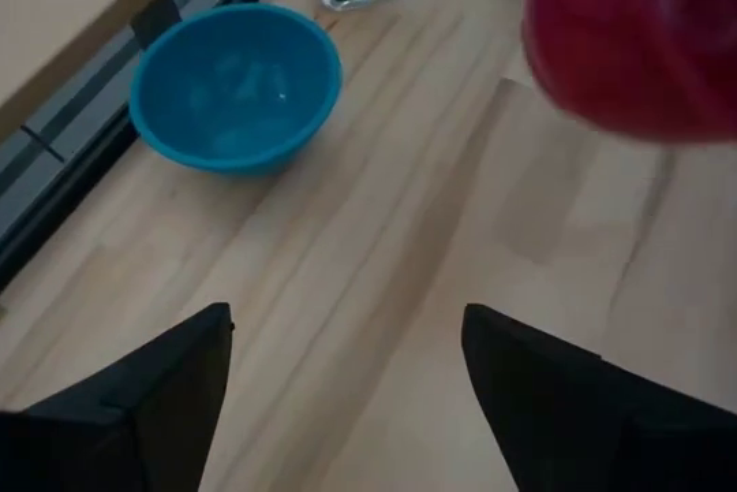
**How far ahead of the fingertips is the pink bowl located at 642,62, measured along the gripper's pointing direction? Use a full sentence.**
Looking down the gripper's axis, the fingertips are behind the pink bowl located at 642,62 by 0.029 m.

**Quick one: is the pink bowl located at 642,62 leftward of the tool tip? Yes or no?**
no

